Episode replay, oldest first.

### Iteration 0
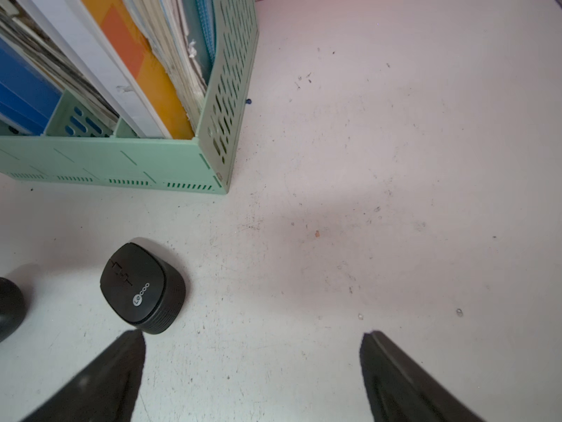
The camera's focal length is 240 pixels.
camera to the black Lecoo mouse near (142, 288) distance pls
About 20.6cm.
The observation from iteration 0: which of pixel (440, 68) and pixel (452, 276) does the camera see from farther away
Pixel (440, 68).
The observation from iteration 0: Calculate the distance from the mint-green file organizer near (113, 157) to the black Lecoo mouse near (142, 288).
About 12.3cm.

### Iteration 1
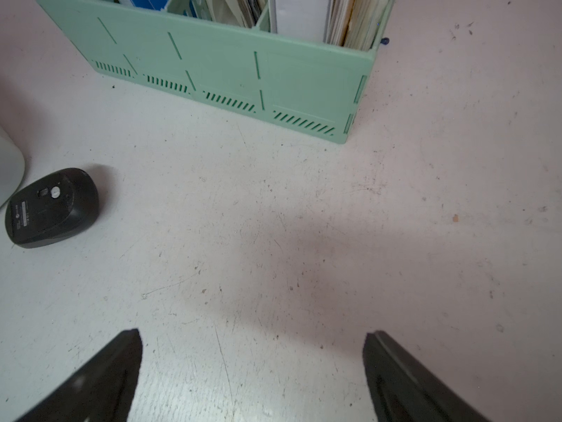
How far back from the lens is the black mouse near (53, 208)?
About 19.8cm.
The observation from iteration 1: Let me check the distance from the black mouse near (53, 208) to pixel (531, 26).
About 49.5cm.
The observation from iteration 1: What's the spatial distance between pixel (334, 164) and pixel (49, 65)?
About 40.5cm.
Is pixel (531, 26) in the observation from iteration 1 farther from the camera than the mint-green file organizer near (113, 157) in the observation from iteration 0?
Yes.
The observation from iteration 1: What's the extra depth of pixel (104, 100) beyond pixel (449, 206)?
About 5.8cm.
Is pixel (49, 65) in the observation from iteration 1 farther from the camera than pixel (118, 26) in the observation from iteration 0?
Yes.
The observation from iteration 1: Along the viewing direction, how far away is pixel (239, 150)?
About 24.0cm.
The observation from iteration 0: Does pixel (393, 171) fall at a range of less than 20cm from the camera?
No.
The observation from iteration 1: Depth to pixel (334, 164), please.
About 23.0cm.
